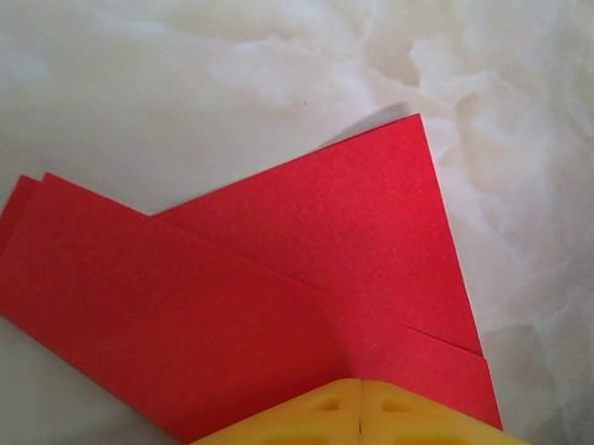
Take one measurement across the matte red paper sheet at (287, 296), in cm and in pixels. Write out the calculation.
Real span: about 7.9 cm
Edges: (33, 336), (459, 270)
Span in the image = sqrt((459 - 33)^2 + (336 - 270)^2) = 431 px
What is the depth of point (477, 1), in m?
0.11
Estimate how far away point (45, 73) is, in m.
0.06
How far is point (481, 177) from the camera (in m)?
0.12
